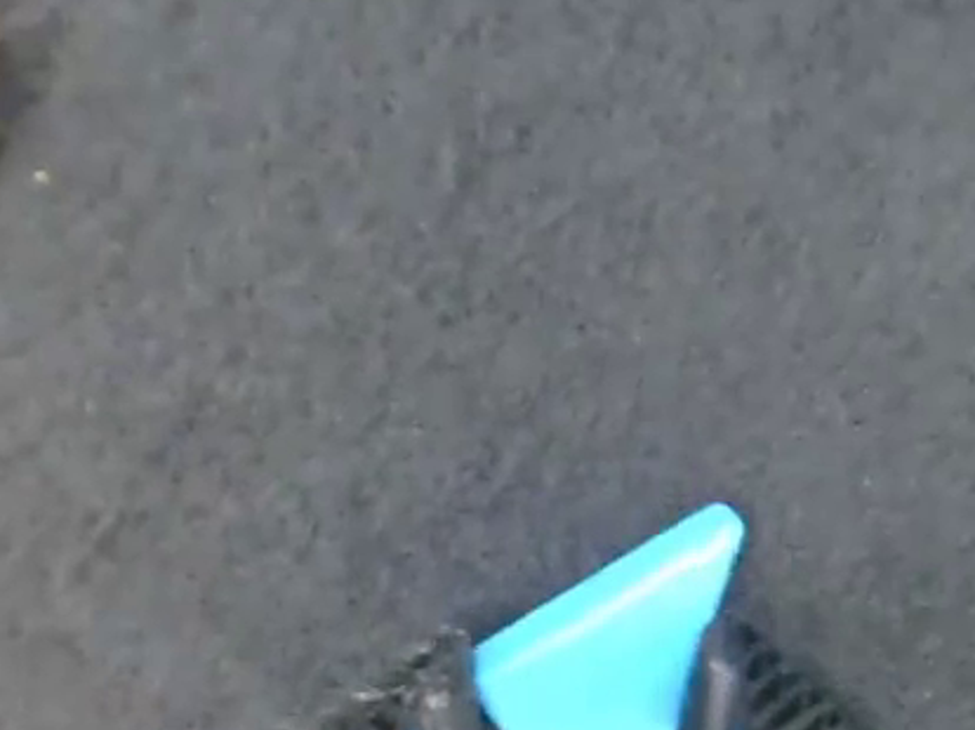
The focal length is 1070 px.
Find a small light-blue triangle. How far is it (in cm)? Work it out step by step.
Pixel: (611, 677)
Edges: (494, 636), (684, 700)
Span in the image = sqrt((684 - 494)^2 + (700 - 636)^2) = 200 px
True span: about 2.3 cm
Distance = focal length * true span / span in the image = 1070 * 2.3 / 200 = 12.3 cm
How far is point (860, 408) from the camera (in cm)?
12.0
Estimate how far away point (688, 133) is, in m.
0.107
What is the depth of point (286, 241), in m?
0.106
